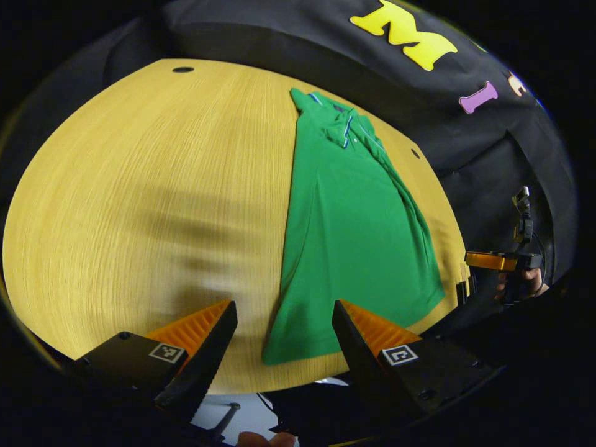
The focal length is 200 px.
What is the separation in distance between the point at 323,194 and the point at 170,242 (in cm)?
18.3

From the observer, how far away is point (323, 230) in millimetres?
218

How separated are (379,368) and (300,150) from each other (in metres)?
0.282

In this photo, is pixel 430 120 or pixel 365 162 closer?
pixel 365 162

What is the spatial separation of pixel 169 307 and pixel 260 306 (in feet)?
0.250

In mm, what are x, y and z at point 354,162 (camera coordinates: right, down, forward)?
(97, -118, 318)

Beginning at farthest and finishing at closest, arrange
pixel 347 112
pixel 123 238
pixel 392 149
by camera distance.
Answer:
pixel 392 149
pixel 347 112
pixel 123 238

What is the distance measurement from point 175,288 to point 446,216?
65.6 cm

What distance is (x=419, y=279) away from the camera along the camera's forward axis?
27.1 cm

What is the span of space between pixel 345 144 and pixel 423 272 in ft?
0.947

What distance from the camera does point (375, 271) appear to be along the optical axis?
229 mm

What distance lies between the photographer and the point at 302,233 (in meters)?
0.202

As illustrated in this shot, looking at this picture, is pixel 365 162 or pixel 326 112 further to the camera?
pixel 326 112

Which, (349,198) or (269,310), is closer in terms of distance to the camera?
(269,310)

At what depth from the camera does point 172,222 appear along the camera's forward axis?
0.477 feet

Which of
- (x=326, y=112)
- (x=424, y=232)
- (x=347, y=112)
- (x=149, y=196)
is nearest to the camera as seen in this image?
(x=149, y=196)

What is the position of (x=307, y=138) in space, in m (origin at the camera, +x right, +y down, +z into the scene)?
(0.015, -0.152, 0.286)

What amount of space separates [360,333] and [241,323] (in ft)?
0.311

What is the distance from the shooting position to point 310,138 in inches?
11.44

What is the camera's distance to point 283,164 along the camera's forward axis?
23.9cm

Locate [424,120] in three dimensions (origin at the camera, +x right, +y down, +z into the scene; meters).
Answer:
(0.520, -0.474, 0.579)

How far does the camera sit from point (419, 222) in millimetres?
336

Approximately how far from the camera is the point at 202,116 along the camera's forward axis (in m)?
0.215
